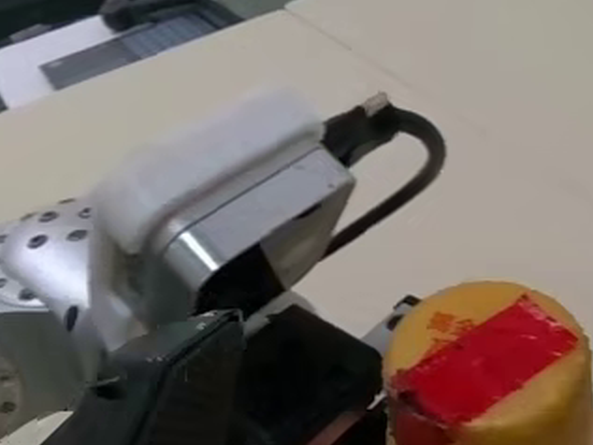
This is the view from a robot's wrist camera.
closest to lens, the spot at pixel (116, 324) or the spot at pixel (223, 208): The spot at pixel (223, 208).
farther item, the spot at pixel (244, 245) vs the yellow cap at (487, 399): The spot at pixel (244, 245).
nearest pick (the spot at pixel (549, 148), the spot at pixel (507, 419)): The spot at pixel (507, 419).
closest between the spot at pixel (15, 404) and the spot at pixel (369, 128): The spot at pixel (369, 128).
